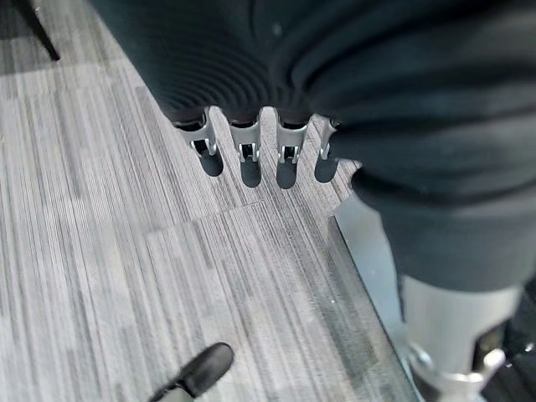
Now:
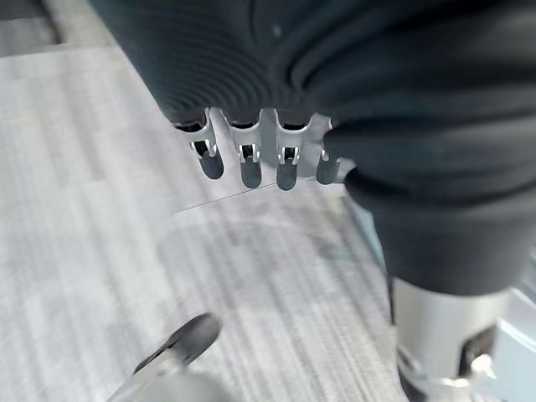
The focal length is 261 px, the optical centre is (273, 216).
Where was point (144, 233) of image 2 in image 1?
[117, 254]
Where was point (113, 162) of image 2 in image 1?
[93, 180]
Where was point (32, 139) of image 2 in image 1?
[17, 157]
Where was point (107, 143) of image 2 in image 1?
[90, 161]
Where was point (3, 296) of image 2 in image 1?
out of view
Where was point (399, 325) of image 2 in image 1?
on the gripper
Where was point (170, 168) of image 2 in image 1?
[151, 187]
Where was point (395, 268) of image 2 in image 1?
on the gripper
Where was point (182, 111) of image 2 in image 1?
on the gripper
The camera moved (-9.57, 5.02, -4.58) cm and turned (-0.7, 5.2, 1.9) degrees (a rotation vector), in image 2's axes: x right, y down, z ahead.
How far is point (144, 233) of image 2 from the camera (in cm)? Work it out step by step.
In image 1: (117, 254)
Lens distortion: small
With the camera's turn undone = (117, 254) rotated by (0.7, -5.2, -1.9) degrees = (85, 259)
Disparity in x = 85 - 144 = -59 px
Pixels from centre = 85 - 273 = -188 px
Depth = (focal length × move right - pixels from centre × move ahead) / disparity = (261 × (-9.57) - (-188) × (-4.58)) / (-59) = (-2497.77 - 861.04) / (-59) = -3358.81 / (-59) = 56.9 cm
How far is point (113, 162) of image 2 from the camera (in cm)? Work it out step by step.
In image 1: (93, 180)
Lens distortion: small
With the camera's turn undone = (93, 180) rotated by (0.7, -5.2, -1.9) degrees = (54, 181)
Disparity in x = 54 - 113 = -59 px
Pixels from centre = 54 - 273 = -219 px
Depth = (focal length × move right - pixels from centre × move ahead) / disparity = (261 × (-9.57) - (-219) × (-4.58)) / (-59) = (-2497.77 - 1003.02) / (-59) = -3500.79 / (-59) = 59.3 cm
